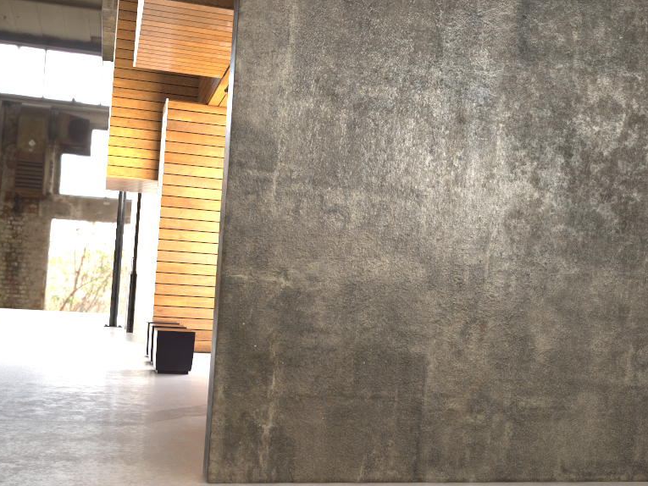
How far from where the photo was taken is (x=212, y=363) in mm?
3134

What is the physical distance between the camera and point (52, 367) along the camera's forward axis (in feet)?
21.9

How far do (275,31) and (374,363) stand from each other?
1484mm

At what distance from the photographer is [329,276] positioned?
10.5ft

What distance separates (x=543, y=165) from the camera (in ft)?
11.6

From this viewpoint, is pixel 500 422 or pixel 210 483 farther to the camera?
pixel 500 422

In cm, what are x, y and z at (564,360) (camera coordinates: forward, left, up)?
(351, -112, -54)

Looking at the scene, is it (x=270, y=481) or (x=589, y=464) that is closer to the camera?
(x=270, y=481)

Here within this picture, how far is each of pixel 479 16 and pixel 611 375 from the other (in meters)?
1.79

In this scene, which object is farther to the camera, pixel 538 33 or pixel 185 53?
pixel 185 53

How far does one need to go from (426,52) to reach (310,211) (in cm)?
90

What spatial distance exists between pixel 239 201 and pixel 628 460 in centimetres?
221

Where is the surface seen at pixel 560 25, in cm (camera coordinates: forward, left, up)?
(359, -111, 103)

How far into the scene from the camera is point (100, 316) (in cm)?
1734

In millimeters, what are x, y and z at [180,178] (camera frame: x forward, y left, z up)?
(9152, 1755, 793)

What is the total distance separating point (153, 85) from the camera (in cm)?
1028

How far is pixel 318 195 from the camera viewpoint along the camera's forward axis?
10.6ft

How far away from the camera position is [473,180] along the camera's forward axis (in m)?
3.43

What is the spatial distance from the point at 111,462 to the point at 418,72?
2203 mm

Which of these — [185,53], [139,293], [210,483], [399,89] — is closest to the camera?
[210,483]

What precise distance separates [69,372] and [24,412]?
205 cm

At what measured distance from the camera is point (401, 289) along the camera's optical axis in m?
3.30

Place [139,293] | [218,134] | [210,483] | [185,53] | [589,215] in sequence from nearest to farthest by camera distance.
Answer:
[210,483] → [589,215] → [185,53] → [218,134] → [139,293]
